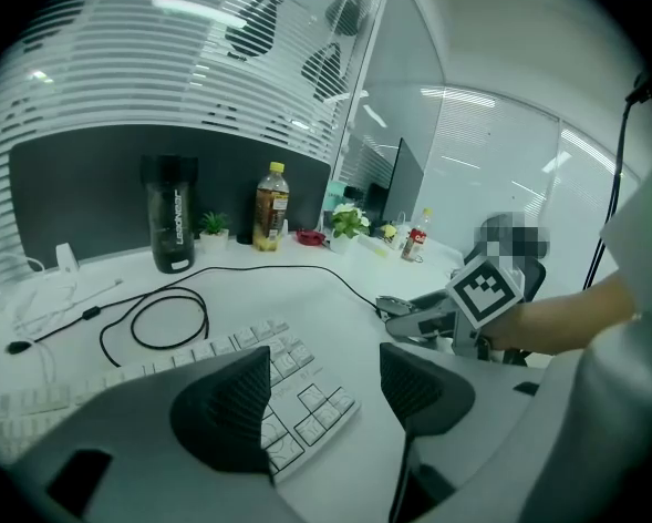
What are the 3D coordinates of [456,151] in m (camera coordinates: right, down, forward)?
(1.181, -1.004, 1.136)

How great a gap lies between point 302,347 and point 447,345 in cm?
26.5

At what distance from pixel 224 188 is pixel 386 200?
57.7 centimetres

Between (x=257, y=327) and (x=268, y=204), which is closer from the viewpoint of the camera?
(x=257, y=327)

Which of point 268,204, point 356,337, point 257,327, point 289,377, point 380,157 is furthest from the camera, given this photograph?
point 380,157

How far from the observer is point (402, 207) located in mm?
858

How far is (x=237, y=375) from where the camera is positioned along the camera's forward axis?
0.053m

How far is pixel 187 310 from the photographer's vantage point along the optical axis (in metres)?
0.179

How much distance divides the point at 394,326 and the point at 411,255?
43.0 centimetres

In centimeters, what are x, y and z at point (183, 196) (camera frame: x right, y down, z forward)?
(-20.8, -9.7, 19.1)

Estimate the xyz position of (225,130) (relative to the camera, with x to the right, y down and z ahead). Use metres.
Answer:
(-0.230, -0.305, 0.294)

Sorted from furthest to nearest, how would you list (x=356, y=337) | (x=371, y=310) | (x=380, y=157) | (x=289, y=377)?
(x=380, y=157) > (x=371, y=310) > (x=356, y=337) > (x=289, y=377)

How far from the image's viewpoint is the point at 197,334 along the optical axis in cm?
15.3

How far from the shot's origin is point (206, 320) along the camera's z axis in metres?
0.174

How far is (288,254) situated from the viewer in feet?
1.337

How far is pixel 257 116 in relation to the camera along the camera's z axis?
1.088 feet

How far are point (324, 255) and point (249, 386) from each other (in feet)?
1.328

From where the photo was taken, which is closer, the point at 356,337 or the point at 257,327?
the point at 257,327

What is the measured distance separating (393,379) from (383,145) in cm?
96.4

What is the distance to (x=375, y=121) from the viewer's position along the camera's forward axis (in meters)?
0.611

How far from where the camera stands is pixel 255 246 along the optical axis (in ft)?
1.263

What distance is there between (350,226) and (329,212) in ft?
0.610

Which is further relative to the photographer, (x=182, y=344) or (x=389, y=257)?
(x=389, y=257)
